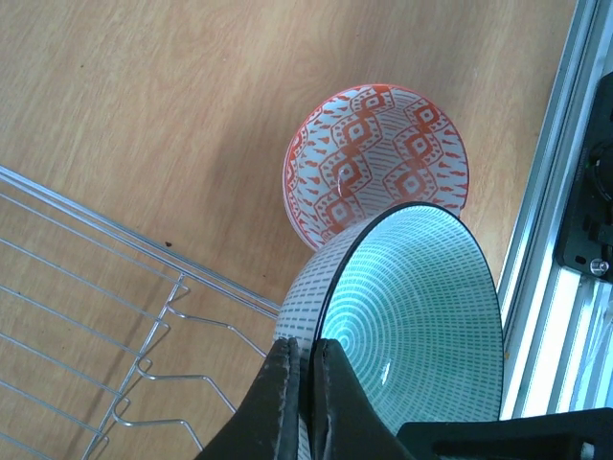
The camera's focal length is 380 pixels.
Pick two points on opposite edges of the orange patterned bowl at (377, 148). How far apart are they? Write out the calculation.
True span ~ 11.5 cm
Edges: (283, 180), (459, 138)
Span in pixels = sqrt((459 - 283)**2 + (180 - 138)**2) = 181 px
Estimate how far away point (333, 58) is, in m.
0.34
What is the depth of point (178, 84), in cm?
32.8
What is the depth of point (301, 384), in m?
0.09
